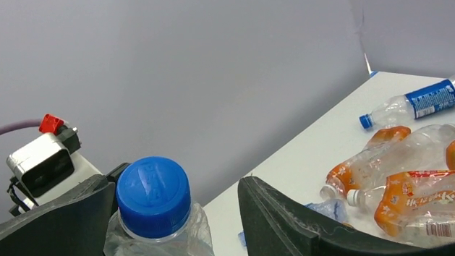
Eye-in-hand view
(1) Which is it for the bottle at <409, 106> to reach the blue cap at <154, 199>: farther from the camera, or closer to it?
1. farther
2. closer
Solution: 2
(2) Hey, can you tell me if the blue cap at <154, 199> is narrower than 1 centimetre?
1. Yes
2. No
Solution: 2
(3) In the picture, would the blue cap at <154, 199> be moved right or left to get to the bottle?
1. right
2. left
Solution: 1
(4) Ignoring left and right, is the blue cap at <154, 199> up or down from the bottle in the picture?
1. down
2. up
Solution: 1
